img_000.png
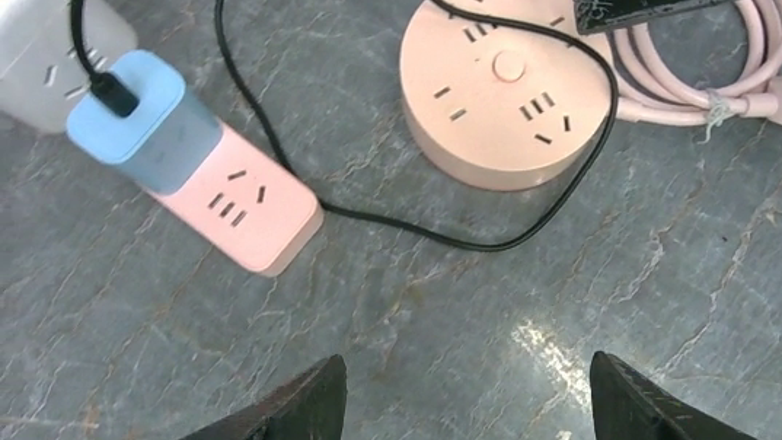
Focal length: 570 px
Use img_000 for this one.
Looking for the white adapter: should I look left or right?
Left.
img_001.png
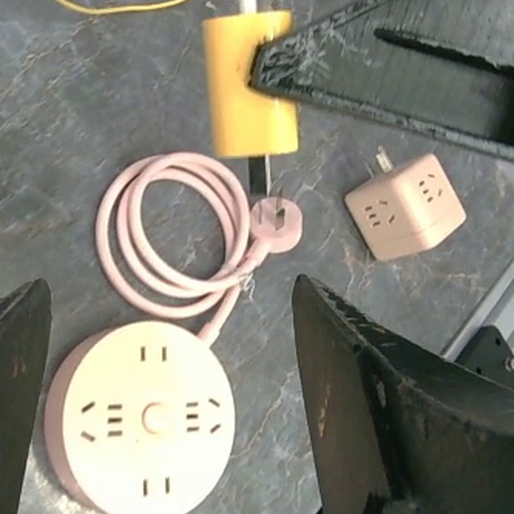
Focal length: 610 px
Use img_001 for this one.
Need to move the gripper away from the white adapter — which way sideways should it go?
Left.
